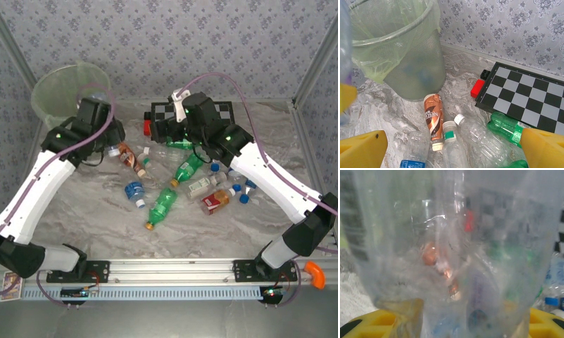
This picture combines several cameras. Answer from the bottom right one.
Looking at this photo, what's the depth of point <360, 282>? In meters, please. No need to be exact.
Roughly 0.33 m
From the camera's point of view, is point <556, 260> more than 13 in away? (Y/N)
Y
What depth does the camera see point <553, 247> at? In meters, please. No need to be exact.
Roughly 0.45 m
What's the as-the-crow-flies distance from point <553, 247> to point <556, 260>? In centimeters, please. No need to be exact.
Roughly 6 cm
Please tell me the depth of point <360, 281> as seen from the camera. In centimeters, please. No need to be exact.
Roughly 33 cm
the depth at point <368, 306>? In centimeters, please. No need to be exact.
Roughly 32 cm
